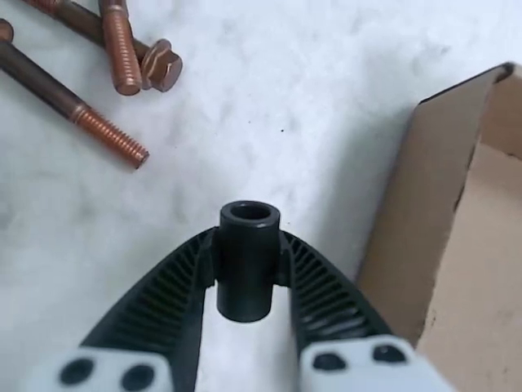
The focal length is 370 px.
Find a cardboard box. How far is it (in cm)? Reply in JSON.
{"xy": [457, 244], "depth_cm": 19.2}
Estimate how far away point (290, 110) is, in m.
0.176
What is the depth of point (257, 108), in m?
0.173
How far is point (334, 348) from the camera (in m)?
0.079
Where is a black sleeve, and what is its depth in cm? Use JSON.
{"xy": [245, 269], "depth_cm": 12.1}
